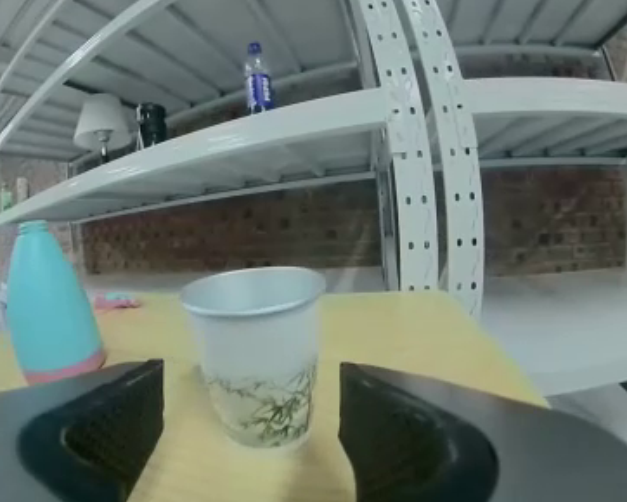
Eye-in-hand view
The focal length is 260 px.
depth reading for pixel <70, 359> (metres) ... 0.148
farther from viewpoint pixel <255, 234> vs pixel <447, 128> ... pixel <255, 234>
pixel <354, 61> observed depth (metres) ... 0.840
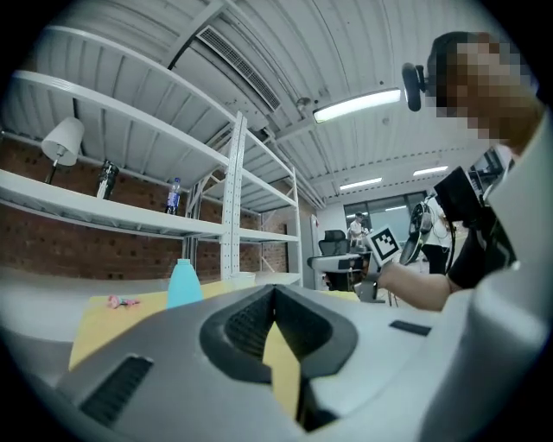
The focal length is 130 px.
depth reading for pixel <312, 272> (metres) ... 2.161
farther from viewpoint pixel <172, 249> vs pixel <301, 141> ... pixel <301, 141>
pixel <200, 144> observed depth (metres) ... 0.574
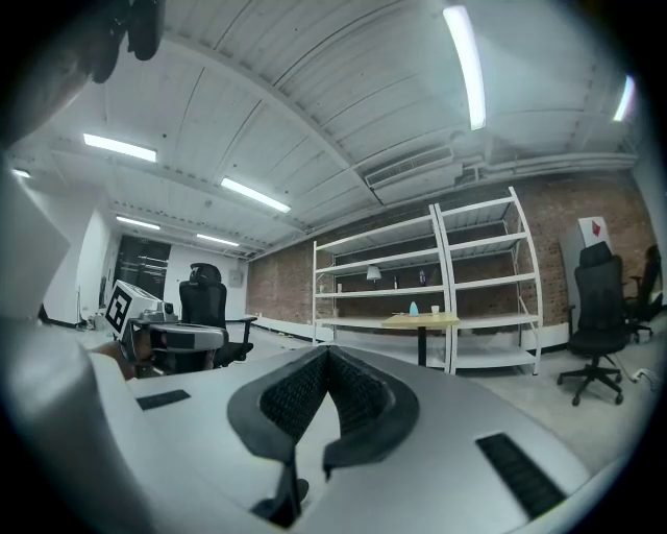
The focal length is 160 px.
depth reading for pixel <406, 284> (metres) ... 2.319
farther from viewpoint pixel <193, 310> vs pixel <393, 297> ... pixel <393, 297>
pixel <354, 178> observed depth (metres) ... 2.158
